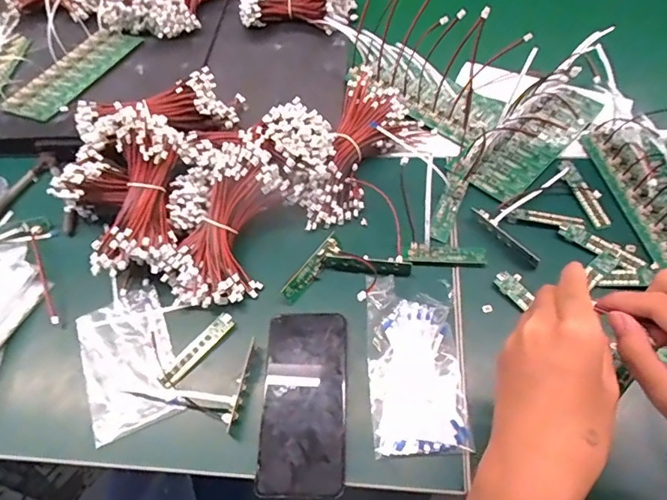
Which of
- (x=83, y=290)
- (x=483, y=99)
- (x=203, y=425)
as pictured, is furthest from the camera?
(x=483, y=99)

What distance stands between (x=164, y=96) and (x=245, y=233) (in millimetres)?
184

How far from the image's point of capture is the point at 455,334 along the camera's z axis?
433 millimetres

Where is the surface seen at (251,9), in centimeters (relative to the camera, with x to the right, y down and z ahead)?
(-11.4, -33.4, 67.2)

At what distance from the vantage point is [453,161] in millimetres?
540

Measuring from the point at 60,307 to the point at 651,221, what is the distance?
0.604 metres

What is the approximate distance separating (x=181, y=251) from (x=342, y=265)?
0.157m

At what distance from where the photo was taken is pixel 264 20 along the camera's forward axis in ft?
2.233

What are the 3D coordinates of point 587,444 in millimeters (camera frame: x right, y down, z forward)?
(126, 96, 239)

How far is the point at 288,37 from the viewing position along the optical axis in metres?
0.672

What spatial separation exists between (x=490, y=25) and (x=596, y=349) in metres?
1.124

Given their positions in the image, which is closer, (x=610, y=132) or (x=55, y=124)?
(x=610, y=132)

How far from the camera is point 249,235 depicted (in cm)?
50.7

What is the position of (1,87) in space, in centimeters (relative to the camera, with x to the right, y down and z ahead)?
(-42.3, -20.7, 61.7)

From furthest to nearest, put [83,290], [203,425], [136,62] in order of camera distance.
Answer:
[136,62], [83,290], [203,425]

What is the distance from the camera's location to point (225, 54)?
67.9 centimetres

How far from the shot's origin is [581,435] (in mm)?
240

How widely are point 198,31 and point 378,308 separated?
49.6 centimetres

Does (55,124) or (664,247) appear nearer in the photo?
(664,247)

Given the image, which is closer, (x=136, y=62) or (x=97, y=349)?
(x=97, y=349)

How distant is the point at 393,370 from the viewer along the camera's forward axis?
42.9 cm

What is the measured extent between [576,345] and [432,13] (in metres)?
1.092

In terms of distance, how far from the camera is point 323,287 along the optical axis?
1.593 feet
